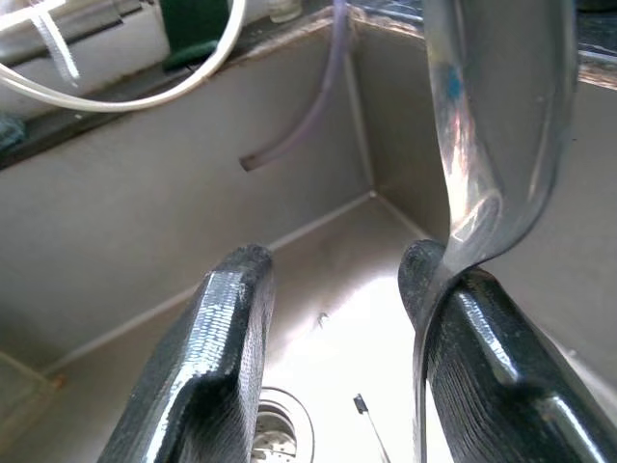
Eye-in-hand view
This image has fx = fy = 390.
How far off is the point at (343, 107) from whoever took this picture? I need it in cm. 41.9 cm.
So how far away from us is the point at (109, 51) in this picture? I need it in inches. 13.3 in.
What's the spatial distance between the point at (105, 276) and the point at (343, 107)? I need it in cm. 31.8 cm.
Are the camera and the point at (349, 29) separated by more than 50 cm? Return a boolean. False
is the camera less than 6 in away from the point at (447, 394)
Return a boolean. True
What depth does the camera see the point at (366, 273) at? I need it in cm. 42.8 cm.
